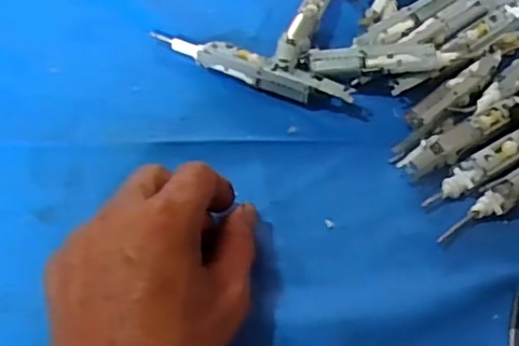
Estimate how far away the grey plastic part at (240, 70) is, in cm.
41.3
